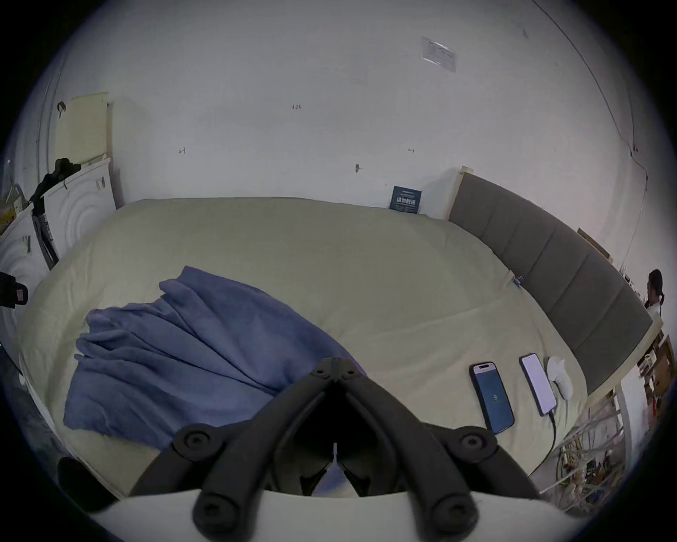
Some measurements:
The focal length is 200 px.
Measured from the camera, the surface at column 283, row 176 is 932 millimeters away.
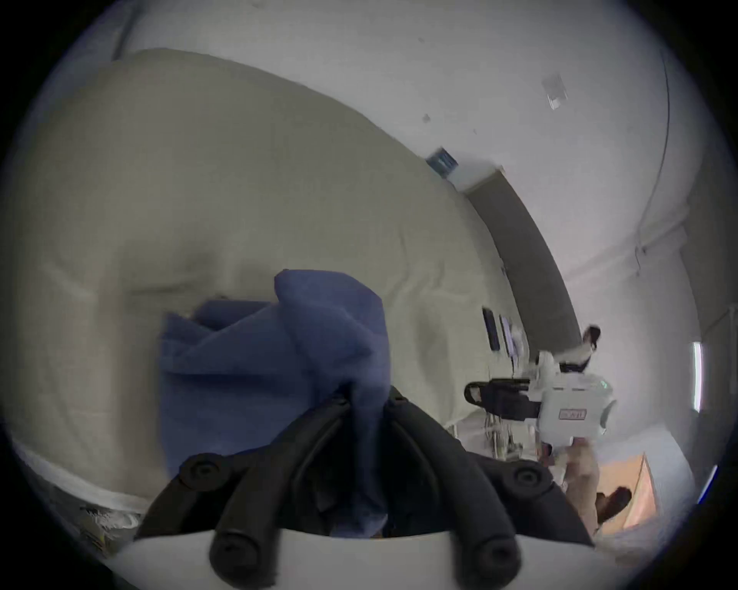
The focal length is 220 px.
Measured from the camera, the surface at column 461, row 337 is 510 millimeters away.
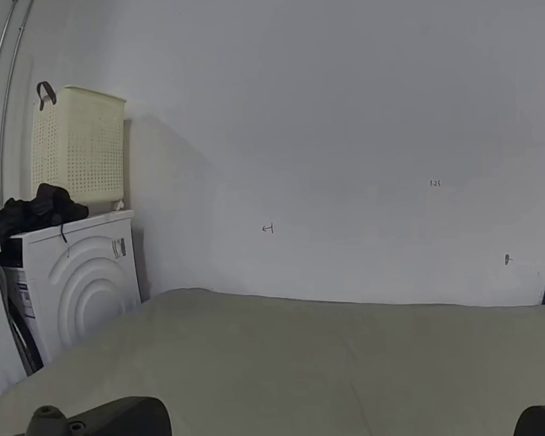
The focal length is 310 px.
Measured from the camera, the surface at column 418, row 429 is 404 millimeters away.
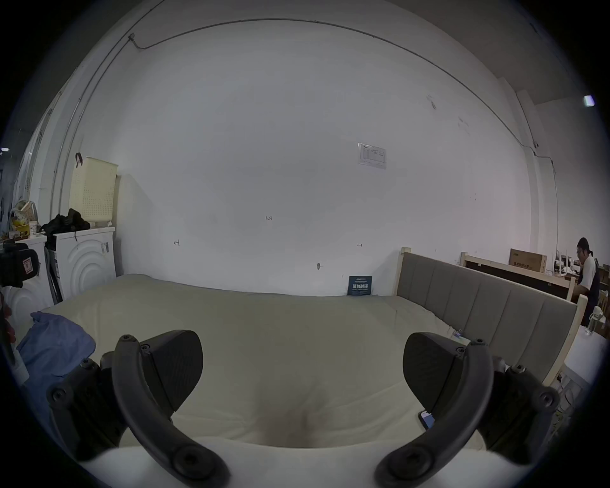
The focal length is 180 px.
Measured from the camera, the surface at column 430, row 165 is 1183 millimeters away.
